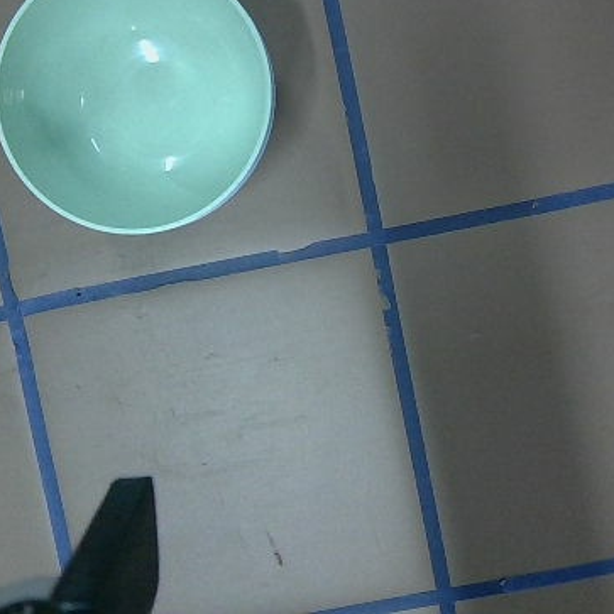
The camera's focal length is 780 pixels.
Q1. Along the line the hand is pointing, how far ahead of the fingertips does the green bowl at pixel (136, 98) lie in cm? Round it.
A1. Depth-wise, along the approach, the green bowl at pixel (136, 98) lies in front of the fingers by 34 cm.

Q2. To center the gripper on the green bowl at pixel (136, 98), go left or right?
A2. Relative to my fingers, the green bowl at pixel (136, 98) is on my left.

